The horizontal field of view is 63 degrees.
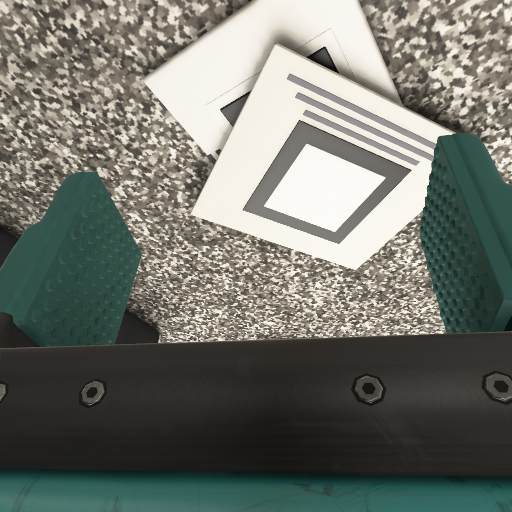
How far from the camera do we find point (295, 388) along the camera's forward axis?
0.063 meters

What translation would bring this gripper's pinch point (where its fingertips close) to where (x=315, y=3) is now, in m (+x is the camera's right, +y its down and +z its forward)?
(0.028, -0.117, 0.091)

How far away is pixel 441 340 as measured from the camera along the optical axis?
0.210 ft

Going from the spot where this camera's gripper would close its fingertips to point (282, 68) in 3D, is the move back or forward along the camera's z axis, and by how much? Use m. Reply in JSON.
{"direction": "forward", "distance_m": 0.109}

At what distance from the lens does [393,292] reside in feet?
1.372

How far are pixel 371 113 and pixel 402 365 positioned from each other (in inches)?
8.98

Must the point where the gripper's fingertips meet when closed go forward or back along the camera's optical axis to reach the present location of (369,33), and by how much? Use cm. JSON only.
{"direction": "forward", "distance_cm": 10.1}

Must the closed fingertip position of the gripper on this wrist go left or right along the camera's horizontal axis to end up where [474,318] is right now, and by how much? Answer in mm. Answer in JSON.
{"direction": "right", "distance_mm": 44}

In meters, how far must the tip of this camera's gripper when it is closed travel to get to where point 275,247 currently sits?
0.247

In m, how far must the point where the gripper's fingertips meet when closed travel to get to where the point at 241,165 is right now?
0.172

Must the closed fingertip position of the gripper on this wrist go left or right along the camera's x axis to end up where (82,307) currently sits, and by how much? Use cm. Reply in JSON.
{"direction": "left", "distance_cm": 4.9}

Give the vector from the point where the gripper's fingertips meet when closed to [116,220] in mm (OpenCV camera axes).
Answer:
(-47, 5, 3)

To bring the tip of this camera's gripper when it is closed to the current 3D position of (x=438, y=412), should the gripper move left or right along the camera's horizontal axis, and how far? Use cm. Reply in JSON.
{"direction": "right", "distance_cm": 2.2}

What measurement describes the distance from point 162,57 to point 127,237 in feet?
0.527

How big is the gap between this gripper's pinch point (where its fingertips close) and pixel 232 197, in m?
0.193

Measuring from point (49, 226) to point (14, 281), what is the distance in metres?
0.018

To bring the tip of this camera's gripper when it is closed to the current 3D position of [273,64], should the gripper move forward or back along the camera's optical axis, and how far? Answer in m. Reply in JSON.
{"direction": "forward", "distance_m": 0.108}

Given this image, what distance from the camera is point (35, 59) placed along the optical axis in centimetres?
25.8

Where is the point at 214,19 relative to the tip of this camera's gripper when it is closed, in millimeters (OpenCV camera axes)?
(-26, -116, 104)

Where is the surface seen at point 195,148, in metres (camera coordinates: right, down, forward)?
(-0.043, -0.077, 0.301)
